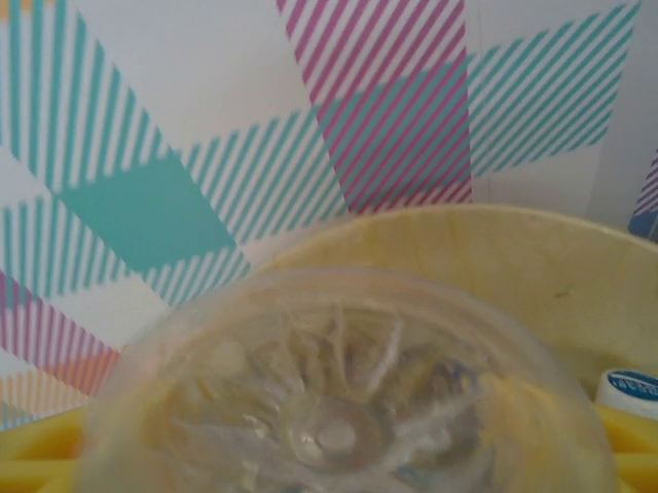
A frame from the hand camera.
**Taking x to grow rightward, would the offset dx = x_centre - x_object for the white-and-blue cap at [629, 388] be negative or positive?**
Negative

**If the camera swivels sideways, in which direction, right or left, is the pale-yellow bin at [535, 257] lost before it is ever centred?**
Left

